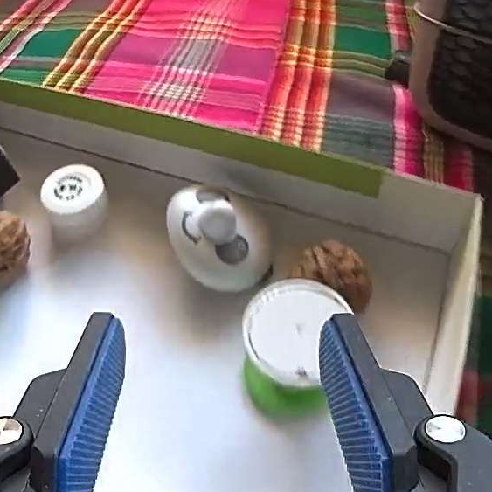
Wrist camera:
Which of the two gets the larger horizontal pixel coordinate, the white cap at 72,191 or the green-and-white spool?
The green-and-white spool
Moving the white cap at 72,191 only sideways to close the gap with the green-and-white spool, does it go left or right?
Right
